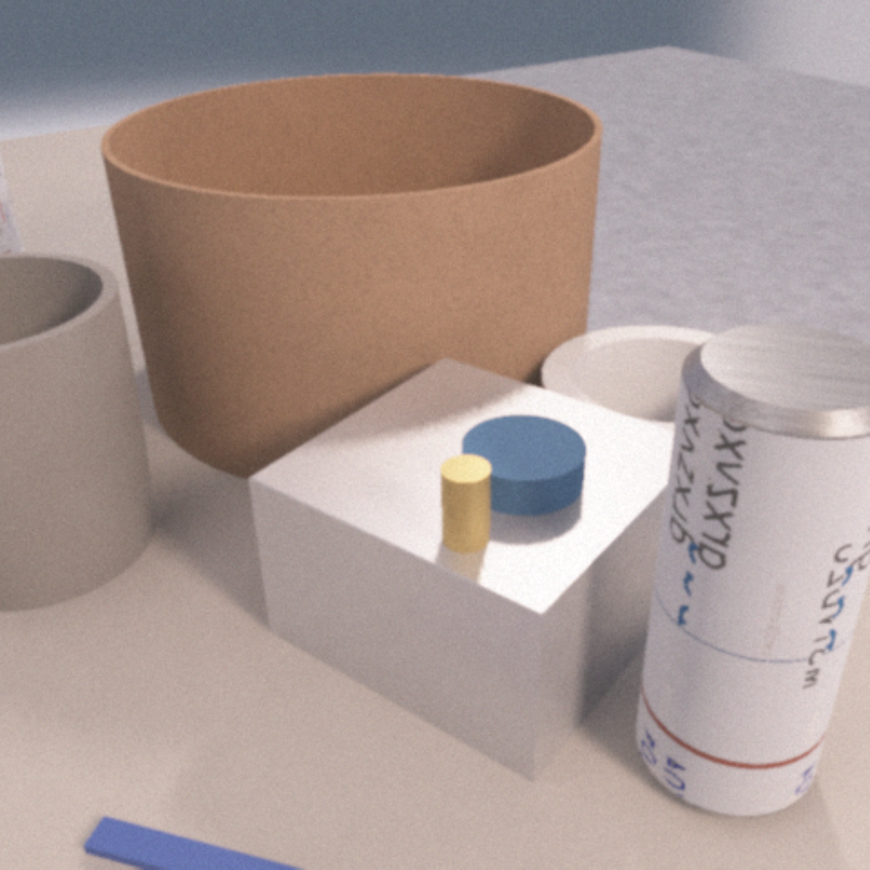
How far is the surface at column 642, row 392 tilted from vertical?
Approximately 0 deg
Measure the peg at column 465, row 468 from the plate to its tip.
Approximately 1 in
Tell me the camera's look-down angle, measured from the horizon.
Approximately 31 deg
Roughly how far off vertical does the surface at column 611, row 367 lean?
Approximately 0 deg
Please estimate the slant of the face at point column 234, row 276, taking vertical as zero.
Approximately 0 deg
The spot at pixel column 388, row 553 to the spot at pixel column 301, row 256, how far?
Approximately 5 in
